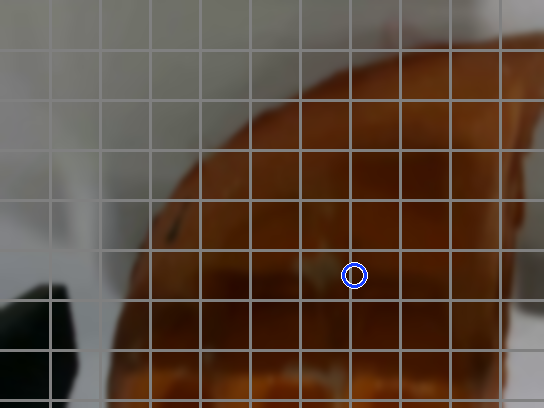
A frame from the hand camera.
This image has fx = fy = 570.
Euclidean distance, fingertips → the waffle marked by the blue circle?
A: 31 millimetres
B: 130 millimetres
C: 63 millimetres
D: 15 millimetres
A: 31 millimetres

